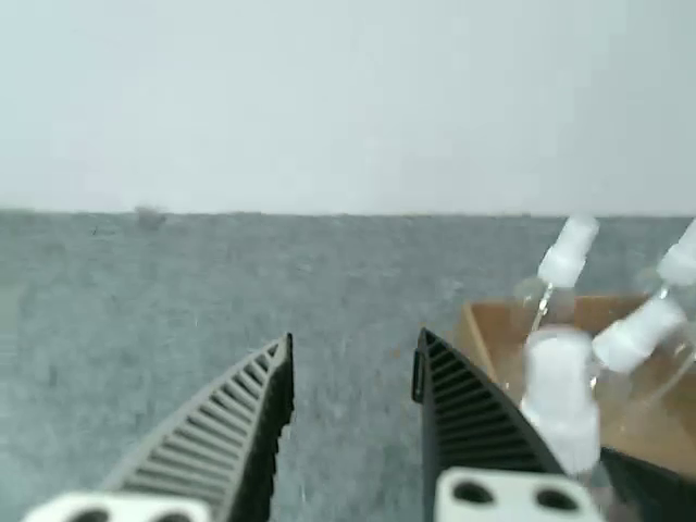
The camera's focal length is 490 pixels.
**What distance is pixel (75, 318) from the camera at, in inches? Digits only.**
14.7

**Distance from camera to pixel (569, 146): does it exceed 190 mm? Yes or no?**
yes

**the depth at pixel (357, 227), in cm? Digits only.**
44.2

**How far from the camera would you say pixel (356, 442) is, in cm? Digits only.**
31.1

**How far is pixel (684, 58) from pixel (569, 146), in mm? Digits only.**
106

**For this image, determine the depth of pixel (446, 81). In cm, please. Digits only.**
41.0

